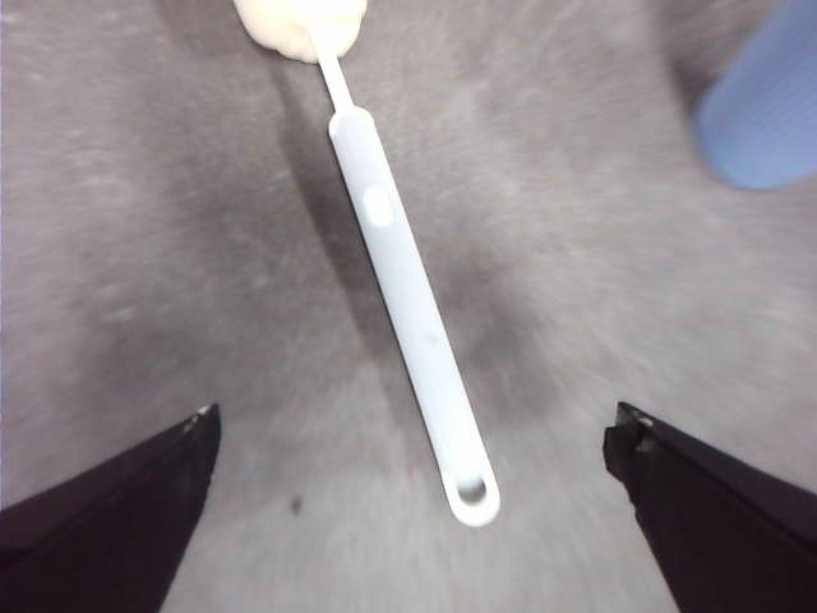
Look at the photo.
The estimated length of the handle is 17.2 cm.
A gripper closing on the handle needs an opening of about 1.8 cm.
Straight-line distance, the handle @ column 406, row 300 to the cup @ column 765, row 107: 16.6 cm.
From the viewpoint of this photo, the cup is 23.7 cm away.
